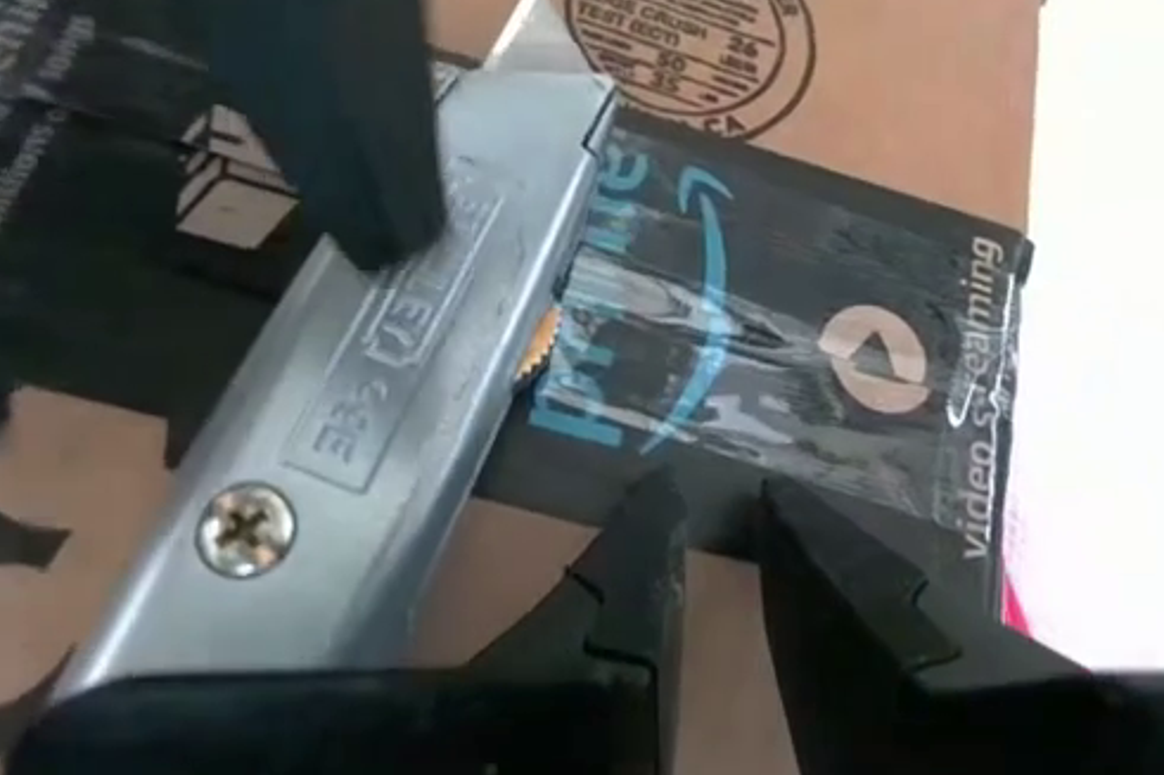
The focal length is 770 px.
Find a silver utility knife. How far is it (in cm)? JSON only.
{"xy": [323, 479], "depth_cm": 8.4}
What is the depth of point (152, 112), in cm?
10.7
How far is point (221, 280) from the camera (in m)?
0.102
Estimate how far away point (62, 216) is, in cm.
10.0
